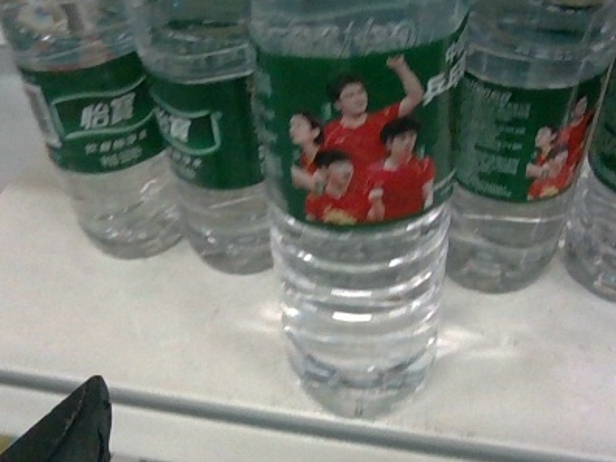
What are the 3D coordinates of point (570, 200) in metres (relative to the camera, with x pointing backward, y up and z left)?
(-0.274, 0.013, -0.115)

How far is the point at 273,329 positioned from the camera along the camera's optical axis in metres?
0.296

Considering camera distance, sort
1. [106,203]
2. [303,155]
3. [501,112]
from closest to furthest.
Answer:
[303,155] < [501,112] < [106,203]

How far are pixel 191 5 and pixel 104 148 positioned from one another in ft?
0.287

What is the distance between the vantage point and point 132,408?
27.2 centimetres

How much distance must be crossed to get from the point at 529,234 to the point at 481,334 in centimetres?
5.0

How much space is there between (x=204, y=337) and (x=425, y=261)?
136 millimetres

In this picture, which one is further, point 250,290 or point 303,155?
point 250,290

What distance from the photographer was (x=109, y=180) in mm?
301

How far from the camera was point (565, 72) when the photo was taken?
222 millimetres

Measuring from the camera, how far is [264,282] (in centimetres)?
31.9

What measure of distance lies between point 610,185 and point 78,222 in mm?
264

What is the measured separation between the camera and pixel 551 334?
284 mm

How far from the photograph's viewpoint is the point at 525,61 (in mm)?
221

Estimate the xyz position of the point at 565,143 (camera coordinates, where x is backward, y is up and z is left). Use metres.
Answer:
(-0.241, 0.034, -0.100)

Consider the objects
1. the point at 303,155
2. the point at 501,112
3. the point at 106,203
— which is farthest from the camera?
the point at 106,203

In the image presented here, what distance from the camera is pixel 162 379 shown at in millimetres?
278

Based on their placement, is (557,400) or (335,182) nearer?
(335,182)

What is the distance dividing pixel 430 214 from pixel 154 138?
16.5 centimetres

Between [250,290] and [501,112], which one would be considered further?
[250,290]

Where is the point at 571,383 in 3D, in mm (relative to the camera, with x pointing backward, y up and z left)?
(-264, -66, -113)

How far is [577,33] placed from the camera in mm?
216

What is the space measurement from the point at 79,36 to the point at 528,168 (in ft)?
0.619
